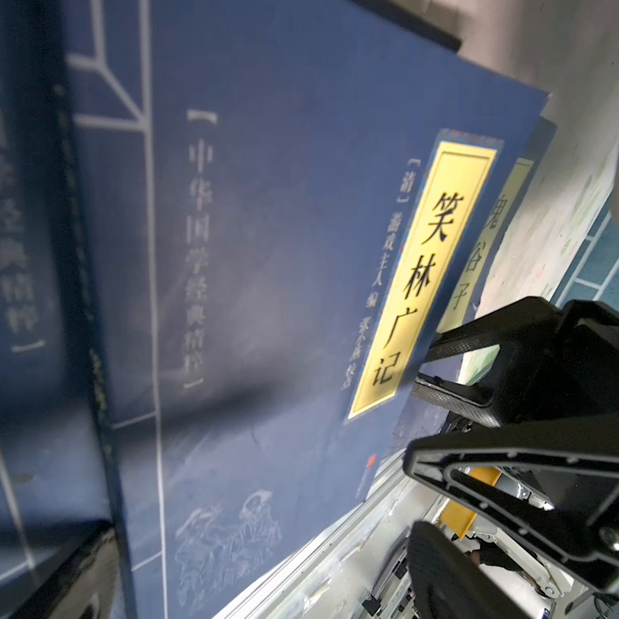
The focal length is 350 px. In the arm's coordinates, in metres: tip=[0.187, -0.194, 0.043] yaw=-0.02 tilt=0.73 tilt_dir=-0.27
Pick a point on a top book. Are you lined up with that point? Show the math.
Top book: at (290, 268)
Spot straight below the gripper: (223, 496)
Offset right in the picture ≈ 0.024 m
Offset up in the picture ≈ 0.061 m
Picture right, in the arm's axes = (cos(yaw), sin(yaw)) = (cos(-0.02), sin(-0.02)) = (1.000, -0.020)
Picture up, in the arm's axes = (-sin(yaw), cos(yaw)) = (0.020, 1.000)
Move = offset right * picture right + offset up * picture up = 0.024 * (1.000, -0.020) + 0.061 * (0.020, 1.000) = (0.025, 0.061) m
New position = tip + move = (0.187, -0.194) + (0.025, 0.061) = (0.212, -0.133) m
Length of the move = sqrt(0.025^2 + 0.061^2) = 0.066 m
Lined up (within 0.02 m)? 0.066 >= 0.02, so no
